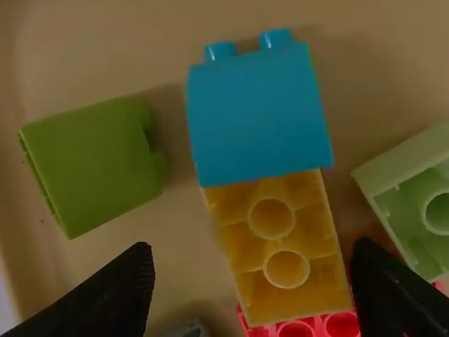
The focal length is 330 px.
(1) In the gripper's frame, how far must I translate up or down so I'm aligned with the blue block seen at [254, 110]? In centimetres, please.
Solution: The TCP, moving up or down in the gripper frame to center on the blue block seen at [254, 110], needs to go 4.3 cm up.
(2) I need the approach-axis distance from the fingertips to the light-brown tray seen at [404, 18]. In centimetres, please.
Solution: Close to 3.7 cm.
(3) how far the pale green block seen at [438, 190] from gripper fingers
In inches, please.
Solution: 2.2 in.
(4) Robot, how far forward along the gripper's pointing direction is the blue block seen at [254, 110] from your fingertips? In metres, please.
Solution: 0.007 m ahead.
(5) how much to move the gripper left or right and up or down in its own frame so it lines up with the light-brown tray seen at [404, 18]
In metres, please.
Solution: You'd move 0.047 m to the right and 0.062 m up.
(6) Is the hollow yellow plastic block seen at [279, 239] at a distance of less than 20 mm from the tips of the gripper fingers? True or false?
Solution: true
